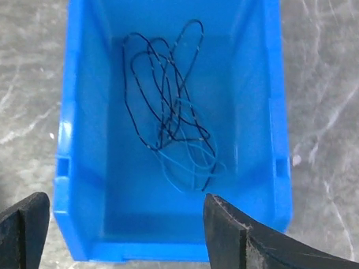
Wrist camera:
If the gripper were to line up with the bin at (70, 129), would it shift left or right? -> left
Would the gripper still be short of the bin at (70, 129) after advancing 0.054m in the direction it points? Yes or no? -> yes
